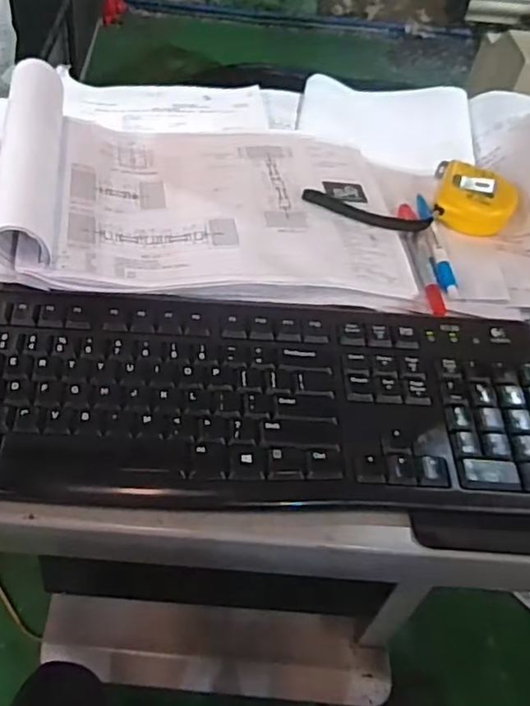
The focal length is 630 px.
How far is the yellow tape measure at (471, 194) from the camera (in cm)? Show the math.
Opposite edges: (434, 198), (519, 198)
Actual size across the view: about 7.4 cm
Size in the image = 519 - 434 = 85 px
Depth = focal length * actual size / size in the image = 630 * 7.4 / 85 = 54.8 cm
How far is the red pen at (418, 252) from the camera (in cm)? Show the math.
Opposite edges: (406, 203), (436, 315)
Actual size across the view: about 9.2 cm
Size in the image = sqrt((436 - 406)^2 + (315 - 203)^2) = 116 px
Depth = focal length * actual size / size in the image = 630 * 9.2 / 116 = 50.0 cm
